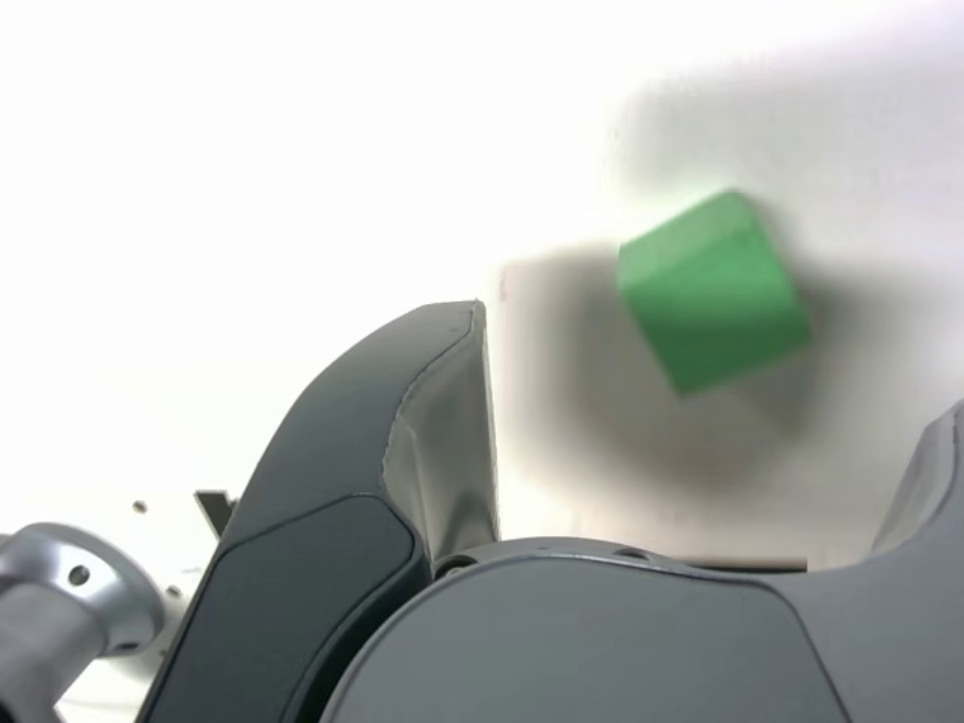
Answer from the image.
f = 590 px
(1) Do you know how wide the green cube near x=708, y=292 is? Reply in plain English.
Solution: Measured across, the green cube near x=708, y=292 comes to 1.5 inches.
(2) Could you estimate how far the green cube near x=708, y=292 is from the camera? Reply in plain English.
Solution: In this image, the depth of the green cube near x=708, y=292 is roughly 6.3 inches.
